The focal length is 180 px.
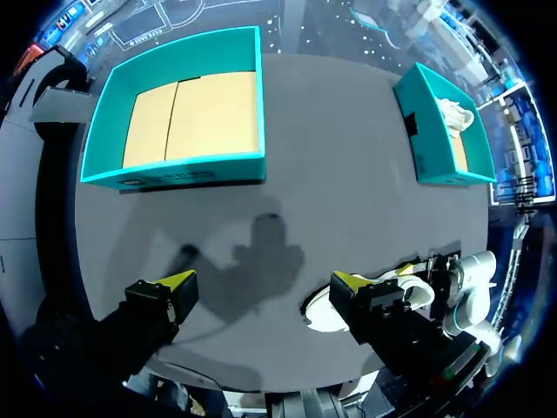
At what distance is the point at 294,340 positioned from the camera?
350 millimetres

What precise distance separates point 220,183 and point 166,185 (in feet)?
0.41

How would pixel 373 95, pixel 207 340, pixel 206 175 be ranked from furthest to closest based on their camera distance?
pixel 373 95, pixel 207 340, pixel 206 175

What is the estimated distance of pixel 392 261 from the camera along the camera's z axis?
363mm

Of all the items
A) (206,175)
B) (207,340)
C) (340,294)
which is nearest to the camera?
(340,294)

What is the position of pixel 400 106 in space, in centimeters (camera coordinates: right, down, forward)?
(36.9, -29.2, 37.3)

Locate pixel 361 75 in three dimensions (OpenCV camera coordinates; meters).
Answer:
(0.253, -0.377, 0.374)

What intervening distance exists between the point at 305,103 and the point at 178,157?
30.4 centimetres

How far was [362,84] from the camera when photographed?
374mm

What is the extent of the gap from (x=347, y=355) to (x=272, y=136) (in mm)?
588

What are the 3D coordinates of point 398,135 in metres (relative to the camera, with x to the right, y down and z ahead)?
(0.330, -0.191, 0.372)

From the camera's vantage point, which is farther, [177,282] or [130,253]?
[130,253]

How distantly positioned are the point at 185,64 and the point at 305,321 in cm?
62.4

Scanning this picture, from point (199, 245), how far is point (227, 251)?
6.0cm

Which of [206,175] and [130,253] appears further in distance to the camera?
[130,253]

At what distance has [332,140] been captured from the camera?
1.201 ft

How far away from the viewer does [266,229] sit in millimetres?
357

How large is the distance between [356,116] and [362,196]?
0.641 feet

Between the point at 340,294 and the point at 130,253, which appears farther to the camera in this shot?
the point at 130,253

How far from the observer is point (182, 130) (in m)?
0.35

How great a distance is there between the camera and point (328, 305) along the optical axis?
304 mm

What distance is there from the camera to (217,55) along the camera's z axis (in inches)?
11.49

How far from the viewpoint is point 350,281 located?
8.0 cm
